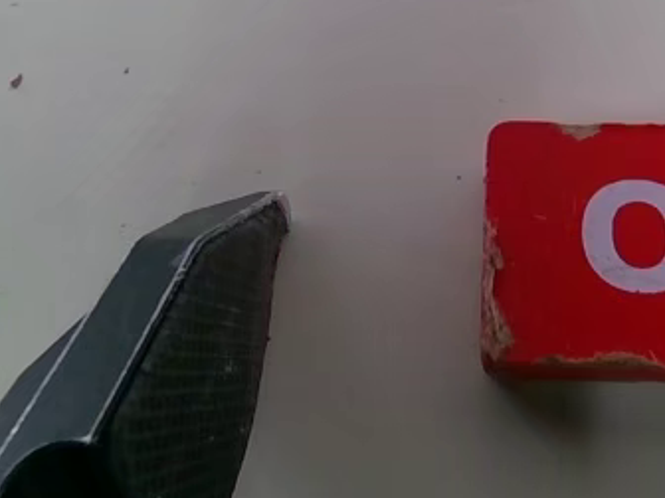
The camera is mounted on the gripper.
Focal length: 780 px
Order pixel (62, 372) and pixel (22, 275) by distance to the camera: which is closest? Pixel (62, 372)
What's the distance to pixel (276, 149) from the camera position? 11.0 cm
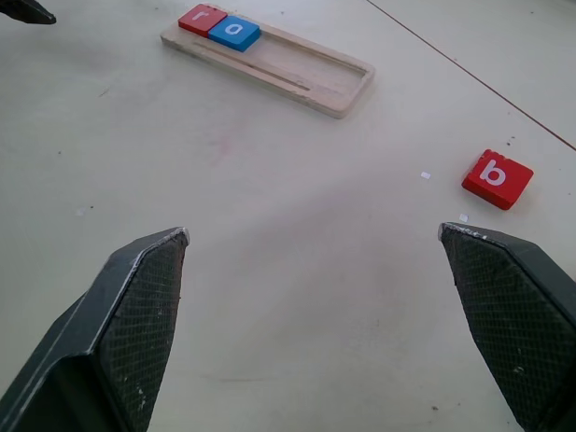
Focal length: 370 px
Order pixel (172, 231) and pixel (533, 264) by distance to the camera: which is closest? Pixel (533, 264)
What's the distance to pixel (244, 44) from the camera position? 29.4 cm
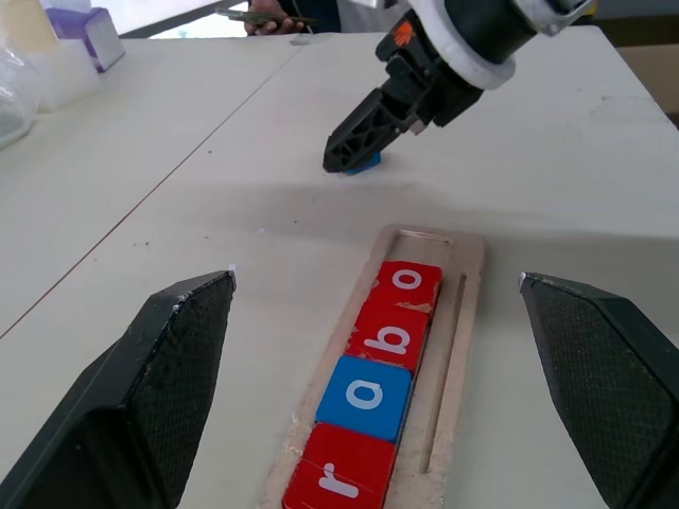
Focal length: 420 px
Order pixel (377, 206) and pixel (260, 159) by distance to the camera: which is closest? Pixel (377, 206)
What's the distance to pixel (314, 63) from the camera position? 53.2 cm
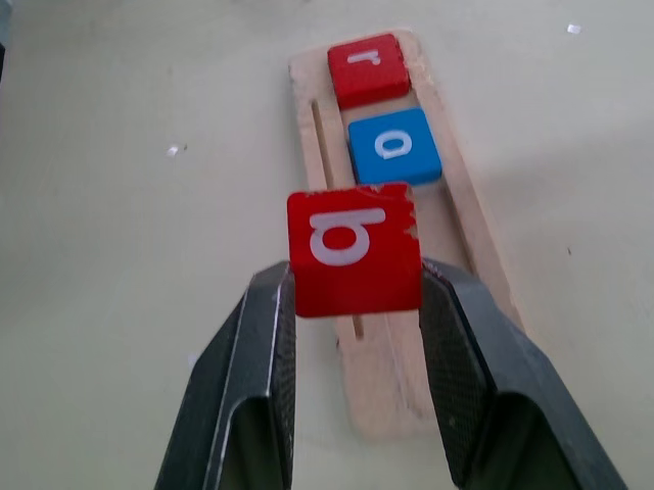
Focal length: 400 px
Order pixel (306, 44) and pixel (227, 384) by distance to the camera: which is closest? Pixel (227, 384)
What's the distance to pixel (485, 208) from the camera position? 15.1 cm
